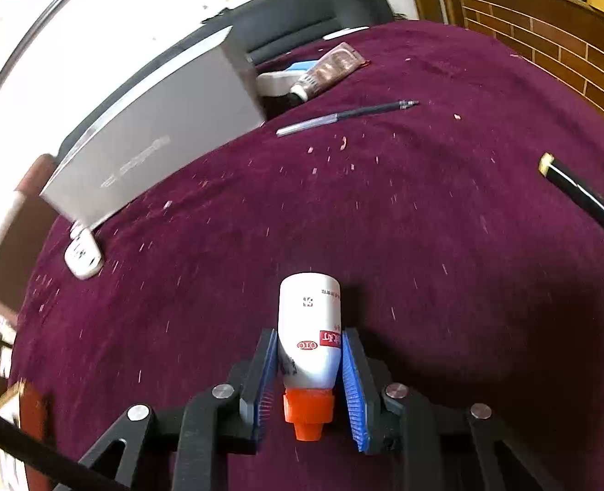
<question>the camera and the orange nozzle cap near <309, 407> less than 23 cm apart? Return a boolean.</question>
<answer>True</answer>
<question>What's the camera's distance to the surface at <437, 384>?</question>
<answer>10.0 cm</answer>
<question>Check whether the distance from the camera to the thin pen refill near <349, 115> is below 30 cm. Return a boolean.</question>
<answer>True</answer>
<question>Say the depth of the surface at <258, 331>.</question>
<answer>14.6 cm</answer>
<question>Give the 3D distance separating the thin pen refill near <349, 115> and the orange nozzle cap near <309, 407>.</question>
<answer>21.8 cm</answer>
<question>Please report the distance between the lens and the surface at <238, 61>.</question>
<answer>23.8 cm</answer>
